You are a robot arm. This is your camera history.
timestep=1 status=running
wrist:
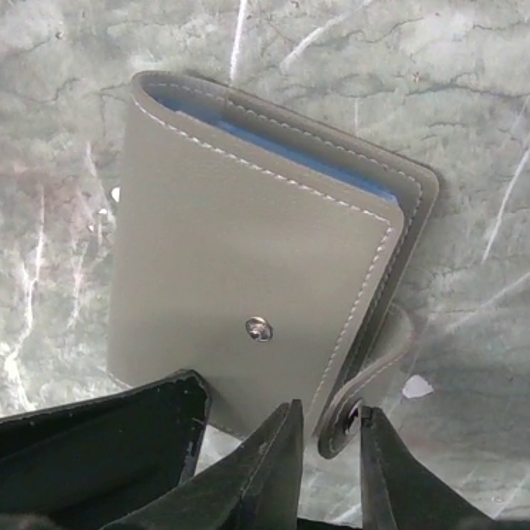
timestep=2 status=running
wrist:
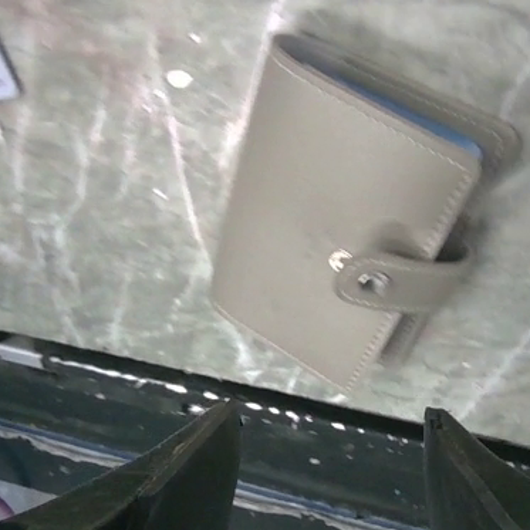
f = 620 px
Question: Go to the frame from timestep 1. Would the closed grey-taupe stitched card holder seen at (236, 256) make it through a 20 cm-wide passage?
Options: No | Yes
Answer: Yes

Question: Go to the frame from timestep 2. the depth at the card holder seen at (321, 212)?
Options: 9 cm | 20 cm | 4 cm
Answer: 20 cm

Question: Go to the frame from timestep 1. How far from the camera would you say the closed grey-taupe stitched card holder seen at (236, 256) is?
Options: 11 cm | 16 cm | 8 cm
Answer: 16 cm

